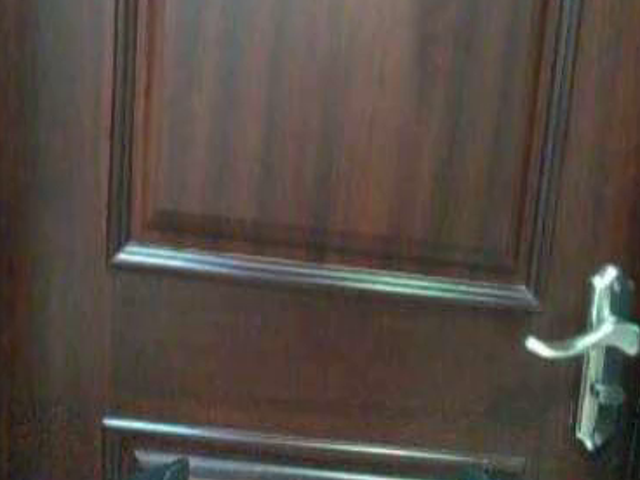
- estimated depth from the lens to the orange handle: not in frame
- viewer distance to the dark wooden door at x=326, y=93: 0.56 meters
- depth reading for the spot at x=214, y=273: 0.56 meters
